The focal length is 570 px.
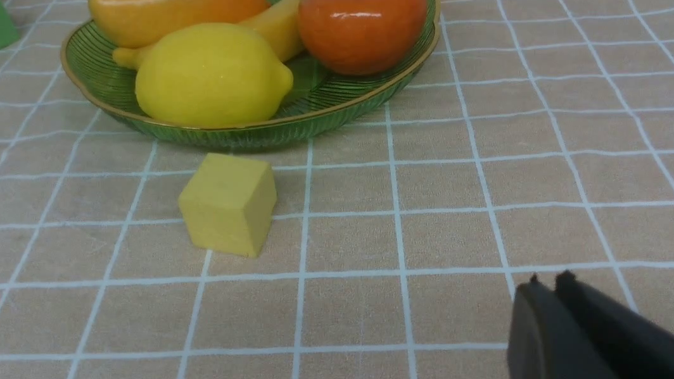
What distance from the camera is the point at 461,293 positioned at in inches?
10.25

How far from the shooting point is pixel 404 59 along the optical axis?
378 millimetres

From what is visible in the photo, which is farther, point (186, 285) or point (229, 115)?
point (229, 115)

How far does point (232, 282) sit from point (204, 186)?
4.8cm

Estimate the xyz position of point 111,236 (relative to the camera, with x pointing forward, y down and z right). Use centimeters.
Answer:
(29.9, 2.4, -11.8)

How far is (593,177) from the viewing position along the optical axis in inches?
12.18

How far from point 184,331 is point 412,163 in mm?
152

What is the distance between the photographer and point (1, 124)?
0.378m

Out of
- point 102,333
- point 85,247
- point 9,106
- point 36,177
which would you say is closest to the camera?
point 102,333

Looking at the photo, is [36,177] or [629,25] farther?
[629,25]

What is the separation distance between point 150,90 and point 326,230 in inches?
4.96

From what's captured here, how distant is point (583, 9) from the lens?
0.441 metres

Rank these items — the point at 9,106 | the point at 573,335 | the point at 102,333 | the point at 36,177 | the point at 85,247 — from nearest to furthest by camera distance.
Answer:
the point at 573,335, the point at 102,333, the point at 85,247, the point at 36,177, the point at 9,106

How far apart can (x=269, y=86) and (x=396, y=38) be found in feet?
0.281

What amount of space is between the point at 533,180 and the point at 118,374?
225 mm

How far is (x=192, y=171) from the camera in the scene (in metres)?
0.332

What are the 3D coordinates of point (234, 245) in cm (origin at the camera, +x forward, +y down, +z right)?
(28.0, 2.8, -5.0)

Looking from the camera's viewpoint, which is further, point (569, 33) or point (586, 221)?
point (569, 33)

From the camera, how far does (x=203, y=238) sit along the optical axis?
28.3 cm

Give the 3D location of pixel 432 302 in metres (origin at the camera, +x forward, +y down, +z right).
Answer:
(0.258, 0.051, 0.043)

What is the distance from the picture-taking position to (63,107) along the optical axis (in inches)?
15.28

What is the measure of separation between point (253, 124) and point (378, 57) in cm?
10.3

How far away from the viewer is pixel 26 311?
0.879 ft
